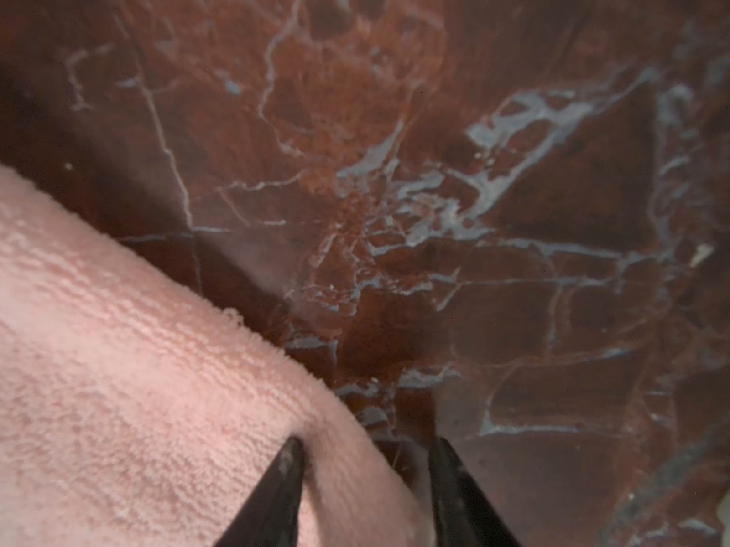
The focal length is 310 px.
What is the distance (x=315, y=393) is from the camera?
88 mm

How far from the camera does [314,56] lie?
0.071 meters

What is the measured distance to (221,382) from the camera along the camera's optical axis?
0.082 meters

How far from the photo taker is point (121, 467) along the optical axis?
8.4 cm

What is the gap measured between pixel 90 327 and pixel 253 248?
4.3 centimetres

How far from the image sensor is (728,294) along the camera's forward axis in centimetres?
8.9

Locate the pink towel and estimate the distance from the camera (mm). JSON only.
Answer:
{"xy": [101, 379], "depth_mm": 79}

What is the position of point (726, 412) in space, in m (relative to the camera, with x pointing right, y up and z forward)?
(0.116, -0.042, 0.099)

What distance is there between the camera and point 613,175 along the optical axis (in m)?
0.079

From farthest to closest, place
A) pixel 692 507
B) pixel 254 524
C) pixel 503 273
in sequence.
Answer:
pixel 692 507 > pixel 503 273 > pixel 254 524

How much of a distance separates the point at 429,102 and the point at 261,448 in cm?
9.6

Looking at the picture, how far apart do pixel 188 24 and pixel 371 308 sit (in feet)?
0.248

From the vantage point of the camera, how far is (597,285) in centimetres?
8.7

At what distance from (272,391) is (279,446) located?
0.051ft

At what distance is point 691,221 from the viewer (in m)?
0.083

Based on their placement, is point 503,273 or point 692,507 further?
point 692,507

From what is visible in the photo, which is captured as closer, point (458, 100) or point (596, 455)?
point (458, 100)

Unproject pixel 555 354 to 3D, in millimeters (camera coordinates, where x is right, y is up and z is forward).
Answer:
(57, -23, 92)
